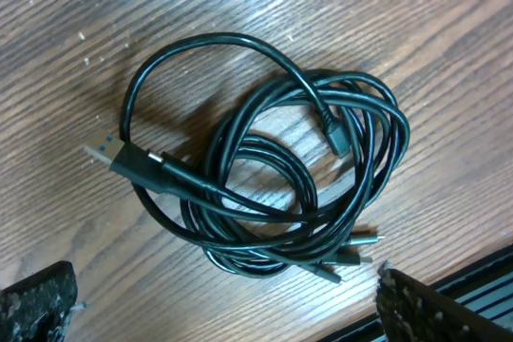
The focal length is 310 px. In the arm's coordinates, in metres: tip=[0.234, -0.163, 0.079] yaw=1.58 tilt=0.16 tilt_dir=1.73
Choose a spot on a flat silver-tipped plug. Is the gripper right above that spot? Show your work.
Flat silver-tipped plug: at (103, 153)
Going straight down, the gripper lands at: (211, 192)
Offset right in the picture ~ -0.046 m
Offset up in the picture ~ 0.022 m
Picture right, in the arm's axes = (cos(yaw), sin(yaw)) = (cos(1.58), sin(1.58)) = (-0.009, 1.000)
Picture up, in the arm's axes = (-sin(yaw), cos(yaw)) = (-1.000, -0.009)
Move = offset right * picture right + offset up * picture up = -0.046 * (-0.009, 1.000) + 0.022 * (-1.000, -0.009) = (-0.022, -0.046) m
New position = tip + move = (0.234, -0.163) + (-0.022, -0.046) = (0.212, -0.209) m
Distance to move = sqrt((-0.022)**2 + (-0.046)**2) = 0.051 m
Lined up (within 0.02 m)? 0.051 >= 0.02, so no
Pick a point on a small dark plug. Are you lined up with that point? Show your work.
Small dark plug: at (337, 142)
Going straight down, the gripper lands at: (211, 192)
Offset right in the picture ~ 0.072 m
Offset up in the picture ~ 0.014 m
Picture right, in the arm's axes = (cos(yaw), sin(yaw)) = (cos(1.58), sin(1.58)) = (-0.009, 1.000)
Picture up, in the arm's axes = (-sin(yaw), cos(yaw)) = (-1.000, -0.009)
Move = offset right * picture right + offset up * picture up = 0.072 * (-0.009, 1.000) + 0.014 * (-1.000, -0.009) = (-0.015, 0.072) m
New position = tip + move = (0.234, -0.163) + (-0.015, 0.072) = (0.219, -0.091) m
Distance to move = sqrt((-0.015)**2 + 0.072**2) = 0.074 m
Lined up (within 0.02 m)? 0.074 >= 0.02, so no
